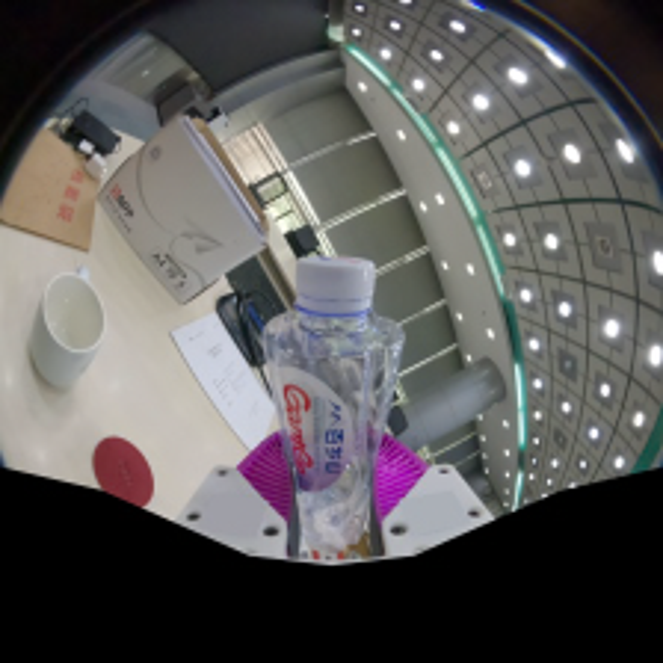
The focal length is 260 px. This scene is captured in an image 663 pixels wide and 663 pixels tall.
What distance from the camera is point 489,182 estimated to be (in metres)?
2.083

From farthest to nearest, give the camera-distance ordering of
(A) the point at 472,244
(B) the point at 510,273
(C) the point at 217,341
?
1. (A) the point at 472,244
2. (B) the point at 510,273
3. (C) the point at 217,341

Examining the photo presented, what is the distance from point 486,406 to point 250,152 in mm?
6826

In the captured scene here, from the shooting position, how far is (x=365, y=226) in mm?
4830

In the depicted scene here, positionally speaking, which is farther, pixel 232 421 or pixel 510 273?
pixel 510 273

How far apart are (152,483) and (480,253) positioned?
3.992m

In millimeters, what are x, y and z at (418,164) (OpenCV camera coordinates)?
(1373, -2655, 3342)

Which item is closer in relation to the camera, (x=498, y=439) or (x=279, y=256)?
(x=279, y=256)

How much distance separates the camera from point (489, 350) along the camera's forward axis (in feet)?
14.186

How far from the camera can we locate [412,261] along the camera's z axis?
519.3cm

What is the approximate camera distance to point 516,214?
1.976 meters

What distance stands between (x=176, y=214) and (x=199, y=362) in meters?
0.278

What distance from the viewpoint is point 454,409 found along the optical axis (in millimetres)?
4247

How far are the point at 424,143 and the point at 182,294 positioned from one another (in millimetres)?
3834

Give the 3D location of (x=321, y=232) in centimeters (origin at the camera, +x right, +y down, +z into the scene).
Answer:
(-23.3, -191.2, 481.0)

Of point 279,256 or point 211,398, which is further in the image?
point 279,256

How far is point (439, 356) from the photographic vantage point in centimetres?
618.9

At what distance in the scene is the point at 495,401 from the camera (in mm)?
4272

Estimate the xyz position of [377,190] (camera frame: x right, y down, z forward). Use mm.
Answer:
(873, -2743, 4523)

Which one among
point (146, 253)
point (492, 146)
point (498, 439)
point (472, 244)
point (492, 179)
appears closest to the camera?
point (146, 253)

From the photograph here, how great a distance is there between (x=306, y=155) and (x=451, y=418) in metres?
5.664

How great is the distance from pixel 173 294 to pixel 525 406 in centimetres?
508.7

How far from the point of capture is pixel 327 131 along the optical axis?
389.0 centimetres
